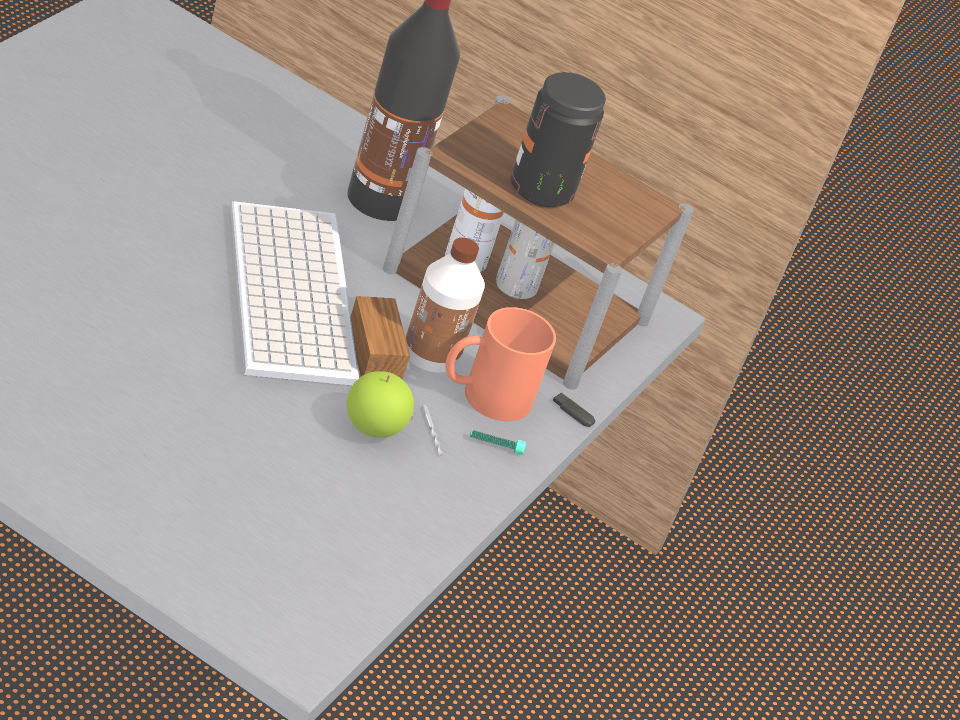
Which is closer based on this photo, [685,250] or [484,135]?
[484,135]

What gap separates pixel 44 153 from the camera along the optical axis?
267.2 centimetres

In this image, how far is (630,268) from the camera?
311.6 centimetres

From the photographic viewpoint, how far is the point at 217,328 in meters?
2.51

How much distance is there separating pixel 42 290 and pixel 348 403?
0.38m

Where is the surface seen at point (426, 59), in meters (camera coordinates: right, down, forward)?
(-0.063, -0.354, 2.596)

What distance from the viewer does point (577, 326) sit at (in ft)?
8.73

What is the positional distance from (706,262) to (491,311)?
1.662 feet

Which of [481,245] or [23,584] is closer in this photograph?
[481,245]

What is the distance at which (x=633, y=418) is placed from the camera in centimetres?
324.0

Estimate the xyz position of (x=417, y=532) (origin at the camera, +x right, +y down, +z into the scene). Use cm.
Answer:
(-6.7, 18.4, 234.9)

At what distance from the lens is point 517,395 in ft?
8.19

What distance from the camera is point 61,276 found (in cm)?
251.1

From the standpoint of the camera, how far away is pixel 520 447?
2.47 metres

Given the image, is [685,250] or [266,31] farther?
[266,31]

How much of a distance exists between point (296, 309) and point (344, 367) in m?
0.11

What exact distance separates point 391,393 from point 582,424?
0.26 meters
